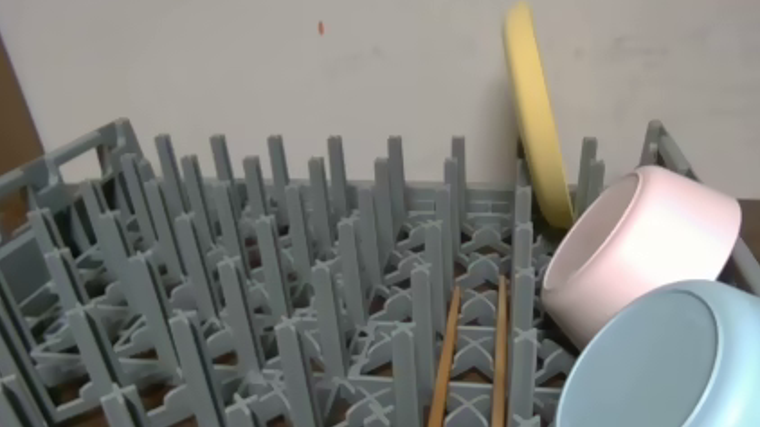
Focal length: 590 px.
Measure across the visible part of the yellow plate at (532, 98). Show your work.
Real size ≈ 16.2 cm
Edge pixels: (511, 10), (560, 228)
Size in the image = √((560 - 511)² + (228 - 10)²) = 223 px
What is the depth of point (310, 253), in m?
0.464
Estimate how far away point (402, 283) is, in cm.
45.6
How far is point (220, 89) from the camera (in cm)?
60.4
